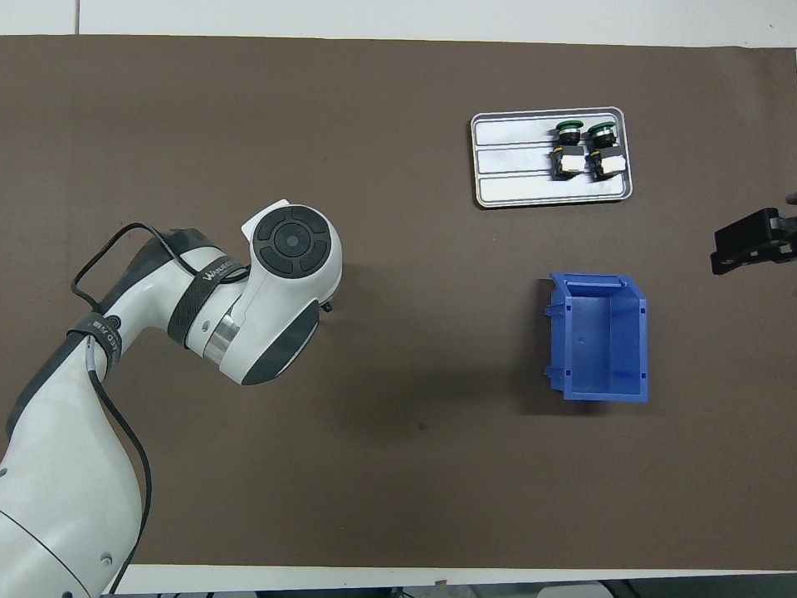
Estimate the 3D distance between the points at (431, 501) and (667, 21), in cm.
82.7
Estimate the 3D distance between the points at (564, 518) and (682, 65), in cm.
71.6
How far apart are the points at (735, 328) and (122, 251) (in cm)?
92.4
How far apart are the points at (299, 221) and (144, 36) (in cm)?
57.2
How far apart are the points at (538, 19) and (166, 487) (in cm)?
91.4
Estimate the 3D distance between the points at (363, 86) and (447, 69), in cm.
13.3
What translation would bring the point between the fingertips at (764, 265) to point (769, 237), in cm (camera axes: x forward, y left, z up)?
-9.6, 7.1, 1.6
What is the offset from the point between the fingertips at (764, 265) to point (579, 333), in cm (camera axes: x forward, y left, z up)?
30.4, 3.5, -8.3
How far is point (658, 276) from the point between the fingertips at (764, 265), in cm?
32.8
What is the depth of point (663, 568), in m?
0.82
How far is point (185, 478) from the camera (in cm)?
83.1
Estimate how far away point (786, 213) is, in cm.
87.0
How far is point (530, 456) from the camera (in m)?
0.84
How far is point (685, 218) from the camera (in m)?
0.86
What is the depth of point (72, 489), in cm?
37.7
